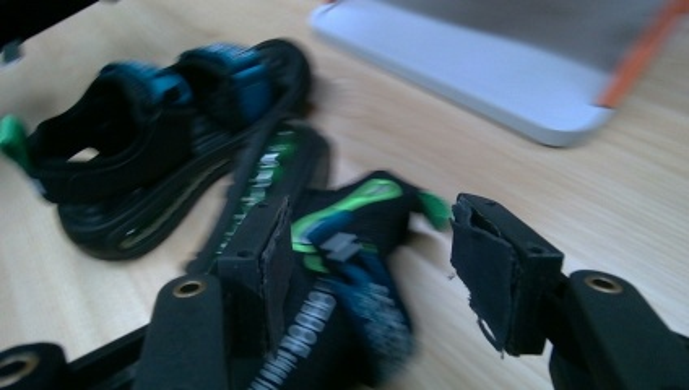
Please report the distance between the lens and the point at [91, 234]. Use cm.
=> 19.9 centimetres
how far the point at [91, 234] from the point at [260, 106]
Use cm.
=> 12.3 centimetres
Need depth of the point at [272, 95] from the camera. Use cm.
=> 22.7 centimetres
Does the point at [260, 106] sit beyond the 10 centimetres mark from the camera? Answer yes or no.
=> yes
